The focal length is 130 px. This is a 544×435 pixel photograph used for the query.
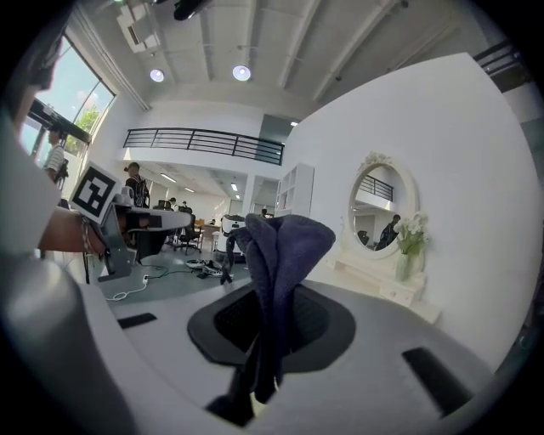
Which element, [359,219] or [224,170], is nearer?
[359,219]

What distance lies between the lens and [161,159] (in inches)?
118.61

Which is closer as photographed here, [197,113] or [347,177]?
[347,177]

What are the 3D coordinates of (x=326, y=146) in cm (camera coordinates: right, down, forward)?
(65.8, -82.0, 142.8)

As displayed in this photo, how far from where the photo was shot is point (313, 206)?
5.251ft

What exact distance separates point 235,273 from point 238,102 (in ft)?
16.911

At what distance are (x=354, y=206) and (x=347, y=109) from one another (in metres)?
1.101

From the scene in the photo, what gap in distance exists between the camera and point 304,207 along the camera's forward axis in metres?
1.663

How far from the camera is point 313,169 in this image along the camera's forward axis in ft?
5.617

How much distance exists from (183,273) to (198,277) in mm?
282

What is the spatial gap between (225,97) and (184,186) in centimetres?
436.4

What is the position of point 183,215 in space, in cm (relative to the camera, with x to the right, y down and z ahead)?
(-15.7, 0.6, 19.2)

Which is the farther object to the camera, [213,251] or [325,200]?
[213,251]

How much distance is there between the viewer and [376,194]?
2.344ft

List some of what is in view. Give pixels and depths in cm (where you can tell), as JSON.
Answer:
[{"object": "dark balcony railing", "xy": [204, 140], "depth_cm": 336.8}, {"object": "oval framed mirror", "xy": [383, 200]}]

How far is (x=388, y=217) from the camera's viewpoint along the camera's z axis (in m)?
0.615

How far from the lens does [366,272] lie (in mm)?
576

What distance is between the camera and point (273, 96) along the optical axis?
3.728 metres
